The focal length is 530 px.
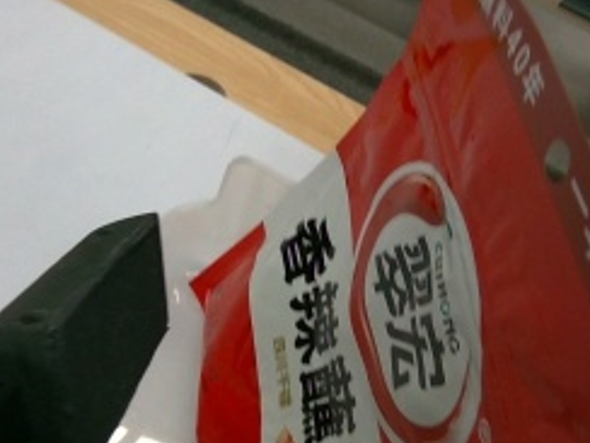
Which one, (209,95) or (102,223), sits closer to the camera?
(102,223)

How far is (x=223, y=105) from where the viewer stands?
37.8 cm

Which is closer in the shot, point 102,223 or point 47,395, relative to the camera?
point 47,395

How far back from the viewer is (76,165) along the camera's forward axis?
325 mm

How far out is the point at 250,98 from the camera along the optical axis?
16.43 inches

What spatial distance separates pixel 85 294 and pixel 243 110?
1.040 feet

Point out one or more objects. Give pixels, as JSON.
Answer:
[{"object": "round logo", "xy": [419, 306]}]

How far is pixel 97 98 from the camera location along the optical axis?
35.9cm

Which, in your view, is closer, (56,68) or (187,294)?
(187,294)

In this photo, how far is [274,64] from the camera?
446 millimetres

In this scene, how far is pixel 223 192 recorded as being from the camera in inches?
9.92

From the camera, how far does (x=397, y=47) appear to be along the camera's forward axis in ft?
4.955

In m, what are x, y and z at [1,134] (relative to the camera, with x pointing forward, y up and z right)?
(0.327, 0.053, -0.178)

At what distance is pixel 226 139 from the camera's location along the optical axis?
36.1 centimetres

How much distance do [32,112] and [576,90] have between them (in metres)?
1.642

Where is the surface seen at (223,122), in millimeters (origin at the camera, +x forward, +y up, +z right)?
(369, 70, -49)

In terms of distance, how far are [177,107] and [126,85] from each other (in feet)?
0.128

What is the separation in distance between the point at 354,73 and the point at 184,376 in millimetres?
1250
